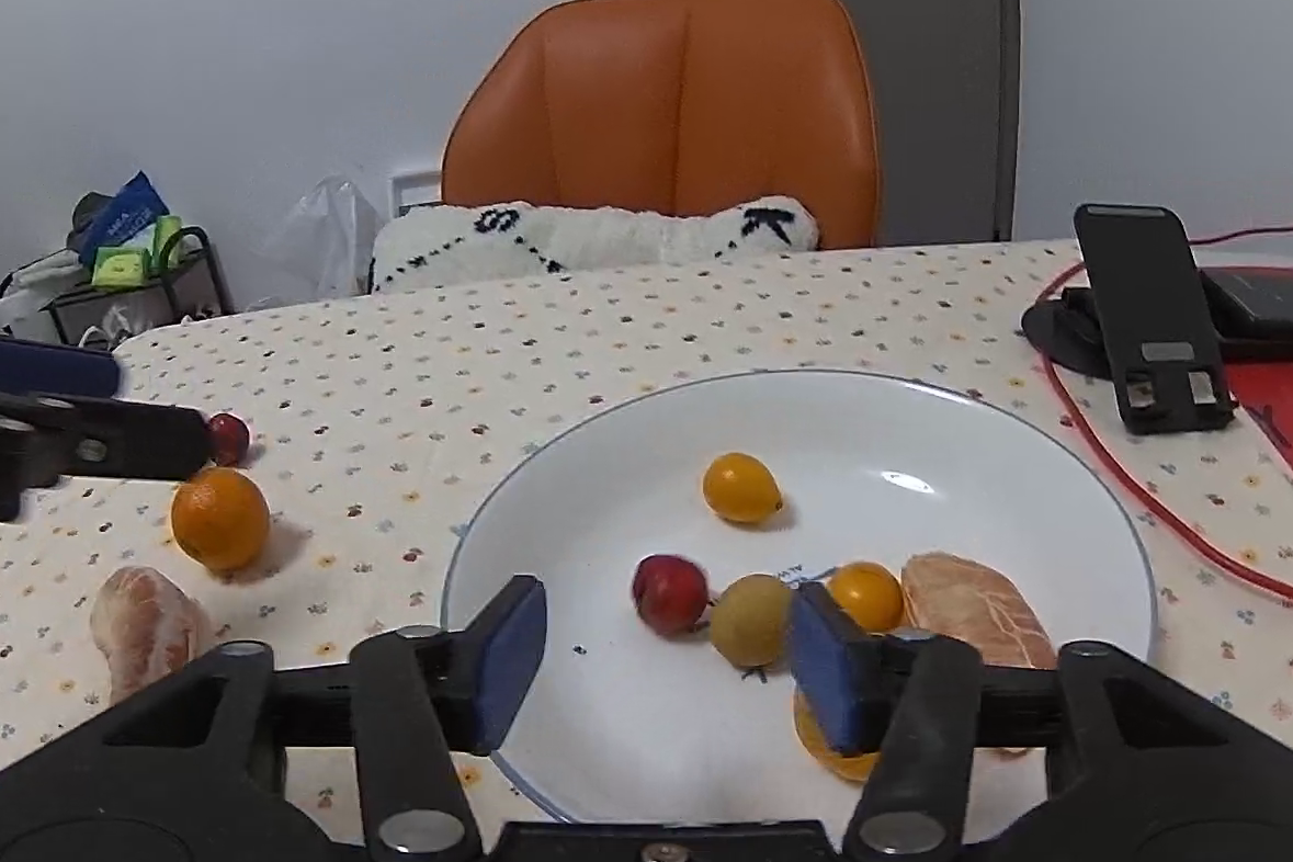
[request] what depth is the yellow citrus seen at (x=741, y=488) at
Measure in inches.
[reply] About 11.1 inches.
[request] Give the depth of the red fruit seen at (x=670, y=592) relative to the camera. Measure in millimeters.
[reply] About 240 millimeters.
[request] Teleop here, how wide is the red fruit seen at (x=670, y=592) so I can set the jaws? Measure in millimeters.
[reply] About 24 millimeters.
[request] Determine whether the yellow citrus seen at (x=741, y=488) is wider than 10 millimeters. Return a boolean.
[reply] True
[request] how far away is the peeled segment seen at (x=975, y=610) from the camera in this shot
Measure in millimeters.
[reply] About 212 millimeters.
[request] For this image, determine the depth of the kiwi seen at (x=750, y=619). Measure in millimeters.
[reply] About 228 millimeters.
